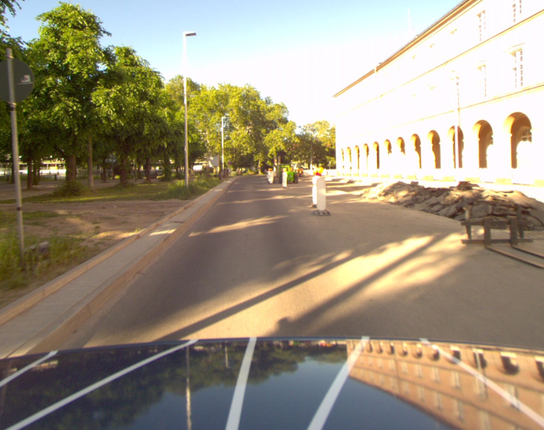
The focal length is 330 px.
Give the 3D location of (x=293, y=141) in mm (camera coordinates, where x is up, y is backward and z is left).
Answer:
(15150, -67466, -4180)

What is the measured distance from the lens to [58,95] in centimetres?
1415

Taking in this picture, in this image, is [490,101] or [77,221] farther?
[490,101]

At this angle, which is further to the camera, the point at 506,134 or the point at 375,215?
the point at 506,134

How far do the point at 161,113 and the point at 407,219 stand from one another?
2403cm

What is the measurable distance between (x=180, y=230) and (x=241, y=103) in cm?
6067

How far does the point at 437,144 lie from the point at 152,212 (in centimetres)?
3270

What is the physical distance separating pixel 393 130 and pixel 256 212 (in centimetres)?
3011

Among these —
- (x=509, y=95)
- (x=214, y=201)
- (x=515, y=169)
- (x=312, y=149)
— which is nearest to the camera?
(x=214, y=201)

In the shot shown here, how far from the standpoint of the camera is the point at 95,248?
637 cm

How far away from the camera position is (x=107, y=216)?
34.6 feet

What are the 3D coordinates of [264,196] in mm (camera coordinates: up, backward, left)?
(1086, -18870, 476)

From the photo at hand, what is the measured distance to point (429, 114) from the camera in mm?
30424

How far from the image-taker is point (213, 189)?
2147 cm

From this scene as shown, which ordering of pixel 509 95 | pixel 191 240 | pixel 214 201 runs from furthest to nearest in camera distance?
1. pixel 509 95
2. pixel 214 201
3. pixel 191 240

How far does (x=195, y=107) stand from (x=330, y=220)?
5701 centimetres

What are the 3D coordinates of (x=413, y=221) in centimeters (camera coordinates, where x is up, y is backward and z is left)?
(-15, -1007, -408)

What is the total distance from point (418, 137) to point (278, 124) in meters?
44.6

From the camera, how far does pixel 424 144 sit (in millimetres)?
31670

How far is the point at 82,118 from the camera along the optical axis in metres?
15.3

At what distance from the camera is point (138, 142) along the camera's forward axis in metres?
22.4

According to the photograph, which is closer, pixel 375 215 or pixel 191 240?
pixel 191 240

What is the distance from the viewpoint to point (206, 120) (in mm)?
62313
